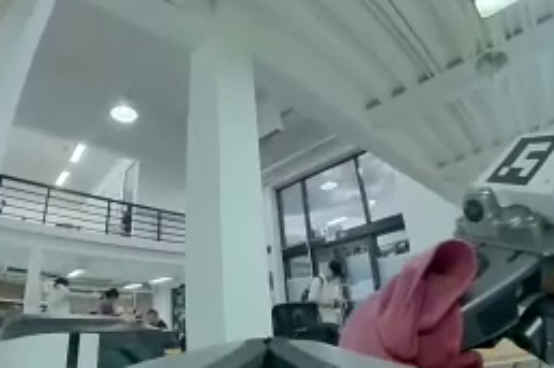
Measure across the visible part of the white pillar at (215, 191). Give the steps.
Actual span ≈ 30.2 cm
Opposite edges: (186, 194), (259, 188)
Span in the image = √((259 − 186)² + (194 − 188)²) = 73 px
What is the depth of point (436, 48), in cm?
209.8
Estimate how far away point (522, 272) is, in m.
0.166
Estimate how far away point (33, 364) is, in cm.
94.0
